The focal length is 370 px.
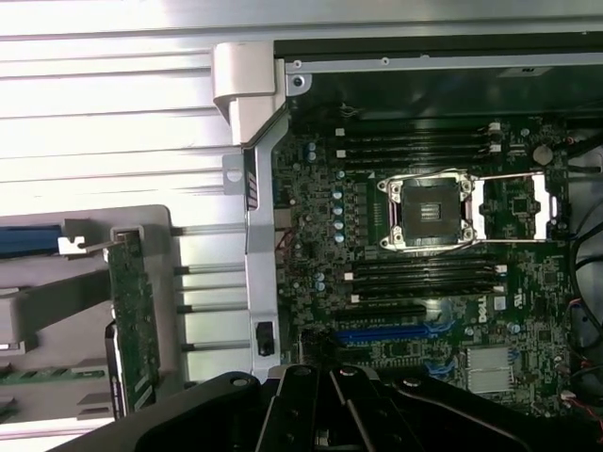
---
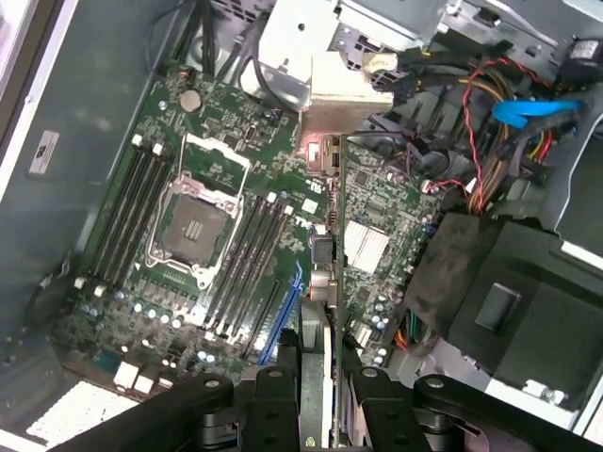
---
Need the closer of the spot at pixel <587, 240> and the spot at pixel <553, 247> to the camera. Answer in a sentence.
Out of the spot at pixel <587, 240> and the spot at pixel <553, 247>, closest to the camera is the spot at pixel <553, 247>.
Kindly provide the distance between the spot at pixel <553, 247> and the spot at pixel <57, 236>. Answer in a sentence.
Measured in 3D, the distance from the spot at pixel <553, 247> to the spot at pixel <57, 236> is 37.9 centimetres.
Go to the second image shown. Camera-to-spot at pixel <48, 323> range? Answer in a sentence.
The camera is separated from the spot at pixel <48, 323> by 34.9 centimetres.
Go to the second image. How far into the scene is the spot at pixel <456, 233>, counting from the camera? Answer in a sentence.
The distance between the camera and the spot at pixel <456, 233> comes out to 31.7 centimetres.
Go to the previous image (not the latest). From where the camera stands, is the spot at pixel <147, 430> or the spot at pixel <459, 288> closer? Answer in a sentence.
Of the spot at pixel <459, 288> and the spot at pixel <147, 430>, the one nearer the lens is the spot at pixel <147, 430>.
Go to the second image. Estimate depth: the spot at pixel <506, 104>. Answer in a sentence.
The estimated depth of the spot at pixel <506, 104> from the camera is 22.8 centimetres.
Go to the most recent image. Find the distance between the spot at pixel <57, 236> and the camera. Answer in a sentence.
Relative to the camera, the spot at pixel <57, 236> sits at a depth of 31.2 centimetres.
